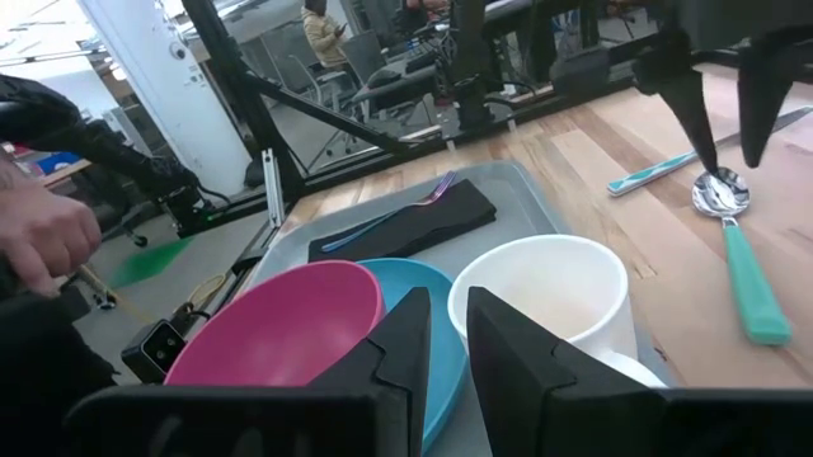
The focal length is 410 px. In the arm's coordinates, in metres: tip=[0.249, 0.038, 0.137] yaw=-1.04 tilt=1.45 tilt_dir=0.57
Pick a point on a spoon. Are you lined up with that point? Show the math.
Spoon: pixel (720, 196)
Where the gripper would land if it went straight down: below the picture
Error right in the picture ≈ 0.219 m
Error up in the picture ≈ 0.230 m
Picture right, in the arm's axes = (cos(yaw), sin(yaw)) = (cos(-1.04), sin(-1.04)) = (0.506, -0.862)
Picture up, in the arm's axes = (-sin(yaw), cos(yaw)) = (0.862, 0.506)
Move = error right × picture right + error up × picture up = 0.219 × (0.506, -0.862) + 0.230 × (0.862, 0.506) = (0.309, -0.072) m
Target = tip + move = (0.249, 0.038) + (0.309, -0.072) = (0.558, -0.034) m
Distance to move = √(0.309² + (-0.072)²) = 0.317 m
Lined up (within 0.02 m)? 0.317 ≥ 0.02, so no
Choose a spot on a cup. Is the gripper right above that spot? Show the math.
Cup: pixel (554, 274)
Where the gripper would land if it went straight down: below the picture
Error right in the picture ≈ 0.049 m
Error up in the picture ≈ 0.111 m
Picture right, in the arm's axes = (cos(yaw), sin(yaw)) = (cos(-1.04), sin(-1.04)) = (0.506, -0.862)
Picture up, in the arm's axes = (-sin(yaw), cos(yaw)) = (0.862, 0.506)
Move = error right × picture right + error up × picture up = 0.049 × (0.506, -0.862) + 0.111 × (0.862, 0.506) = (0.120, 0.014) m
Target = tip + move = (0.249, 0.038) + (0.120, 0.014) = (0.369, 0.052) m
Distance to move = √(0.120² + 0.014²) = 0.121 m
Lined up (within 0.02 m)? 0.121 ≥ 0.02, so no
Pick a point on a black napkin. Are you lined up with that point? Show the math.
Black napkin: pixel (422, 226)
Where the gripper would land if it went straight down: below the picture
Error right in the picture ≈ -0.044 m
Error up in the picture ≈ 0.345 m
Picture right, in the arm's axes = (cos(yaw), sin(yaw)) = (cos(-1.04), sin(-1.04)) = (0.506, -0.862)
Picture up, in the arm's axes = (-sin(yaw), cos(yaw)) = (0.862, 0.506)
Move = error right × picture right + error up × picture up = -0.044 × (0.506, -0.862) + 0.345 × (0.862, 0.506) = (0.275, 0.212) m
Target = tip + move = (0.249, 0.038) + (0.275, 0.212) = (0.524, 0.250) m
Distance to move = √(0.275² + 0.212²) = 0.347 m
Lined up (within 0.02 m)? 0.347 ≥ 0.02, so no
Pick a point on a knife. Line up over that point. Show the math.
Knife: pixel (658, 170)
Where the gripper would land if it went straight down: below the picture
Error right in the picture ≈ 0.210 m
Error up in the picture ≈ 0.314 m
Picture right, in the arm's axes = (cos(yaw), sin(yaw)) = (cos(-1.04), sin(-1.04)) = (0.506, -0.862)
Picture up, in the arm's axes = (-sin(yaw), cos(yaw)) = (0.862, 0.506)
Move = error right × picture right + error up × picture up = 0.210 × (0.506, -0.862) + 0.314 × (0.862, 0.506) = (0.377, -0.022) m
Target = tip + move = (0.249, 0.038) + (0.377, -0.022) = (0.626, 0.016) m
Distance to move = √(0.377² + (-0.022)²) = 0.378 m
Lined up to begin with (within 0.02 m)? 0.378 ≥ 0.02, so no
